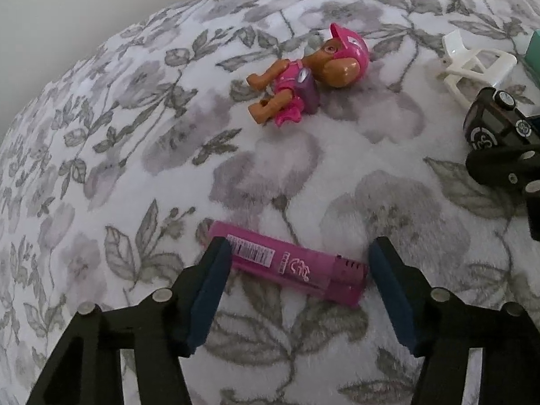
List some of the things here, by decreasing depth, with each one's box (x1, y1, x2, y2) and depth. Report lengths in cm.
pink toy figure: [247, 23, 369, 127], 14.7 cm
white plastic part: [443, 30, 517, 110], 13.8 cm
pink toy figure: [209, 221, 368, 307], 11.2 cm

